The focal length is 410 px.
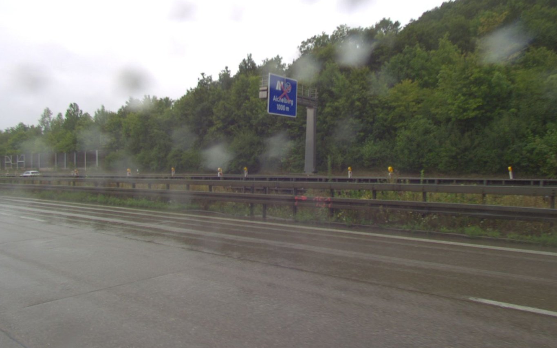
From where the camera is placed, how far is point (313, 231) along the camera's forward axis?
11.8m

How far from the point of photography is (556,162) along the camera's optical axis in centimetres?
2901

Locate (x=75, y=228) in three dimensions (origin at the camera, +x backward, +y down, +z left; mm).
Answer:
(-10340, 1387, 5289)

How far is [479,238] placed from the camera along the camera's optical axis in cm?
920

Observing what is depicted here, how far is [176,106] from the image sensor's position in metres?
67.4

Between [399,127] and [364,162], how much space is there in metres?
4.49

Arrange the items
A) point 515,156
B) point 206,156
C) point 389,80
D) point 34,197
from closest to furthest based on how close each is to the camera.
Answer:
point 34,197 < point 515,156 < point 389,80 < point 206,156

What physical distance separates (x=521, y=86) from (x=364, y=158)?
530 inches

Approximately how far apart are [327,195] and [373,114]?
27428mm

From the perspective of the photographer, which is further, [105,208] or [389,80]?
[389,80]

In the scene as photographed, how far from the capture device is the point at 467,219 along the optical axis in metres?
9.82

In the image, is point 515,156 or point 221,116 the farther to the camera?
point 221,116

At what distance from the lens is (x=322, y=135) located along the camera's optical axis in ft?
143

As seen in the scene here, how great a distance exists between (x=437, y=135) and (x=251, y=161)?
772 inches

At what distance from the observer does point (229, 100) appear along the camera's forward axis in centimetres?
5534

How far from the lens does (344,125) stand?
136ft

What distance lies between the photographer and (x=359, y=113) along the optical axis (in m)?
40.9

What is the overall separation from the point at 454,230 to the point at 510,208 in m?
1.23

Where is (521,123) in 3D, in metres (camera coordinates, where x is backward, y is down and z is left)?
(-33.57, -3.93, -19.31)

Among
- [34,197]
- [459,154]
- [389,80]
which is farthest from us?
[389,80]

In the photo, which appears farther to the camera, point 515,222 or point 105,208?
point 105,208

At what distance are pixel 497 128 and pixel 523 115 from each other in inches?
110

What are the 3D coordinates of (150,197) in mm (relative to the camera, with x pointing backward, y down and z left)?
(-17707, 1003, 5670)
